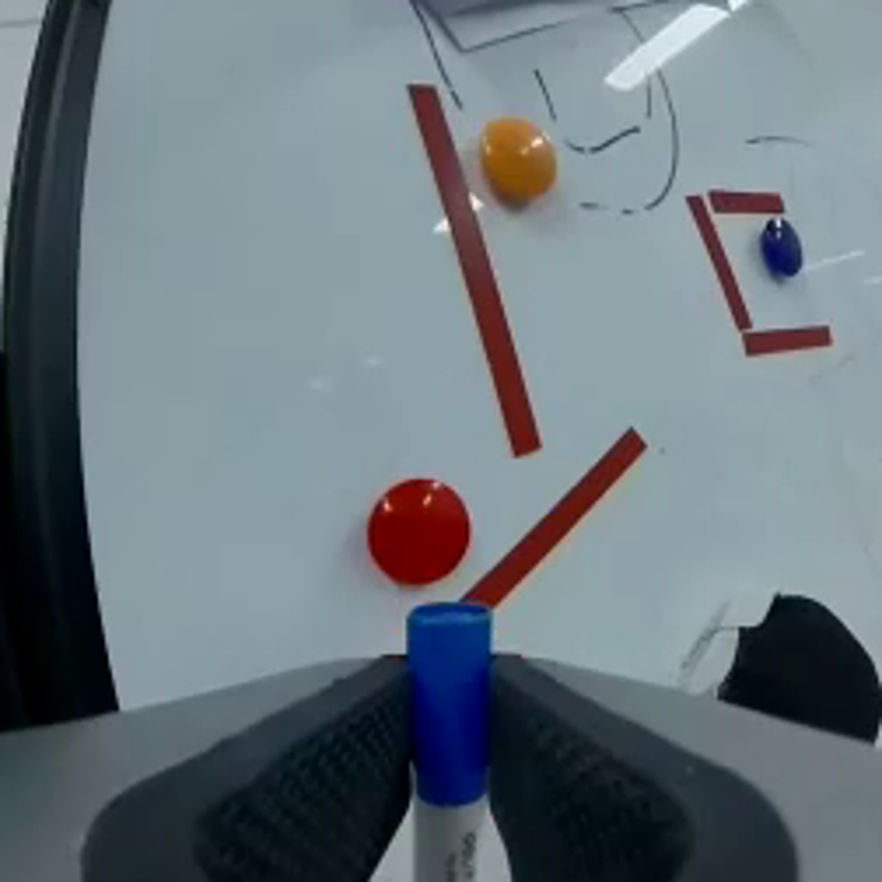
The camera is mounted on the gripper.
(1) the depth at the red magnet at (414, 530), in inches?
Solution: 5.7 inches
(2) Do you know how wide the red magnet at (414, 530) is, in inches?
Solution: 1.2 inches
